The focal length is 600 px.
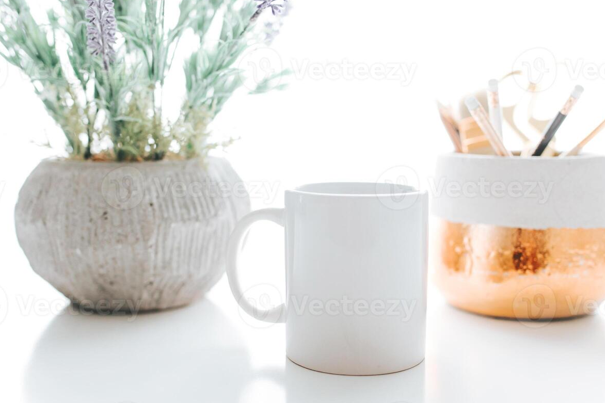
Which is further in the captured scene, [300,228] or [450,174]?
[450,174]

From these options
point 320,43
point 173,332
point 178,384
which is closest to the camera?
point 178,384

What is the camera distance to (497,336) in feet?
1.85

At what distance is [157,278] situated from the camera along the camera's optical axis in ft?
1.91

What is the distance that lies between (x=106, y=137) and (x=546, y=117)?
454 mm

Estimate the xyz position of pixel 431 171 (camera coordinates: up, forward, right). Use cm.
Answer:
(5, 94, 20)

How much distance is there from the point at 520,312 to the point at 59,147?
1.62 ft

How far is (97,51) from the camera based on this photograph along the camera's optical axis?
53 centimetres

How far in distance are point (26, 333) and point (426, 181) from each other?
600 mm

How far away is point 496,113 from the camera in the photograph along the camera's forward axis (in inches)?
23.7

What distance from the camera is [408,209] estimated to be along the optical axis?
46cm

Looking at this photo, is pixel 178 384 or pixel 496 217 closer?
pixel 178 384

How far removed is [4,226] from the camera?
36.7 inches

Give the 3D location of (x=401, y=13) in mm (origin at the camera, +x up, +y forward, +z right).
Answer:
(283, 898, 149)

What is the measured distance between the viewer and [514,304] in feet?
1.93

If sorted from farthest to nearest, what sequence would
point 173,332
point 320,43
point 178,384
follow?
point 320,43 → point 173,332 → point 178,384

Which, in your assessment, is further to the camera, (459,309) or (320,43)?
(320,43)

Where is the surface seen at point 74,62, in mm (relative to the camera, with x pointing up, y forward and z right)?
(137, 583, -224)

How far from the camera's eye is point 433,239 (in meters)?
0.63

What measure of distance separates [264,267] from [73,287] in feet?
1.00

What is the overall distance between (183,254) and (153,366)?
0.41 feet

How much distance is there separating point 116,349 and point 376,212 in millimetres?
263

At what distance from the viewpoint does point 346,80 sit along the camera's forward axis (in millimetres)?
906
